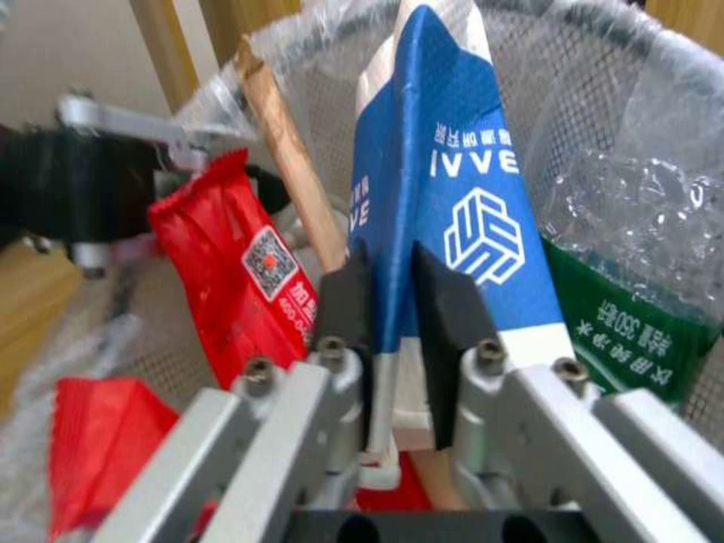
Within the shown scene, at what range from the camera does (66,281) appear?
52.0cm

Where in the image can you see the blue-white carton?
(452, 203)

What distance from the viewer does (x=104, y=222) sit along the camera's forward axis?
0.147 meters
